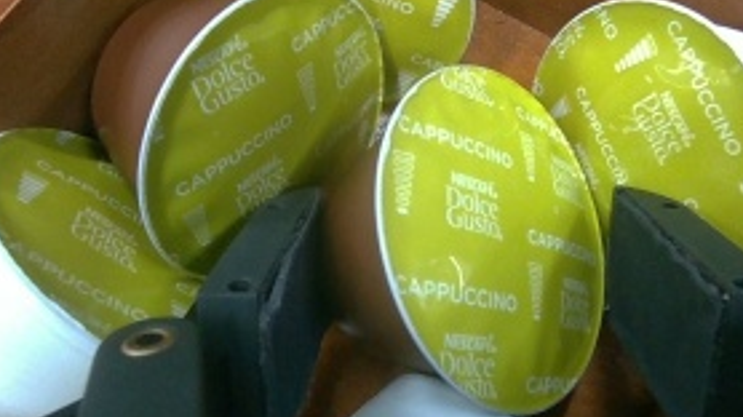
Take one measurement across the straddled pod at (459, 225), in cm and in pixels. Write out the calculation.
True span ≈ 4.3 cm
Opposite edges: (367, 156), (598, 329)
Span in pixels = √((598 - 367)² + (329 - 156)²) = 289 px
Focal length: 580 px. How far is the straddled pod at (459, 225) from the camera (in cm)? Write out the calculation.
Depth = focal length · true span / span in pixels = 580 · 4.3 / 289 = 8.6 cm
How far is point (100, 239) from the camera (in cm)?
8.4
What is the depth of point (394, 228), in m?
0.073
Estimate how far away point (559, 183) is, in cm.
8.8
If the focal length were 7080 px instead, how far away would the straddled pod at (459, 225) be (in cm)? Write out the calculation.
Depth = focal length · true span / span in pixels = 7080 · 4.3 / 289 = 105.3 cm
